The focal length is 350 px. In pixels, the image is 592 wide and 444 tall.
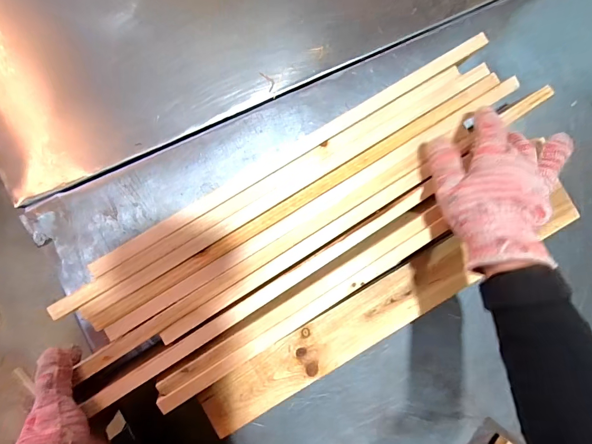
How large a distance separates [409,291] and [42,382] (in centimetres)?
38.0

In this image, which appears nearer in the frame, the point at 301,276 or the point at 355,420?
the point at 301,276

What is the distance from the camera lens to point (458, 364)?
0.45 meters

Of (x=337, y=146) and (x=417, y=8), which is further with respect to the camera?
(x=417, y=8)

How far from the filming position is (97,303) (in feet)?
1.06

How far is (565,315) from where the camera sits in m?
0.29

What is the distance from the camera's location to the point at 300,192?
1.183 feet

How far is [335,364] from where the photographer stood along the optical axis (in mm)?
400

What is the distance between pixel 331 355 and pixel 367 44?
38.2 centimetres

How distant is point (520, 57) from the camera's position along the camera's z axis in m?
0.48

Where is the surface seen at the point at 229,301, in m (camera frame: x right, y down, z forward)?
(-0.067, 0.080, 0.344)

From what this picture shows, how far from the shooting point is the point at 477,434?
0.44 m

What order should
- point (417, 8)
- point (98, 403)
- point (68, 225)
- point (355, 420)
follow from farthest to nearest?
point (417, 8), point (355, 420), point (68, 225), point (98, 403)

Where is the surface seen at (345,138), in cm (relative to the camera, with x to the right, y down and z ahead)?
(5.1, -8.7, 37.0)

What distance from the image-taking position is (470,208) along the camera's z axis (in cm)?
32.6

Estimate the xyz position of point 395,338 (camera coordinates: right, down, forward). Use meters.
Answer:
(0.118, 0.141, 0.432)

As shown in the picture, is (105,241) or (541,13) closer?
(105,241)

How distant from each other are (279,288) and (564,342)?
0.23 meters

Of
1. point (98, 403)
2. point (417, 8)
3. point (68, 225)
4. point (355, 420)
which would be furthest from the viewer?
point (417, 8)

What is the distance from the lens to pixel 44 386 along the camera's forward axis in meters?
0.29

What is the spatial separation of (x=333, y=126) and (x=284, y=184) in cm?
8.0

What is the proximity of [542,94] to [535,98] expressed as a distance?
1.1 cm

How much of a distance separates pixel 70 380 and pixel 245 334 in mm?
166
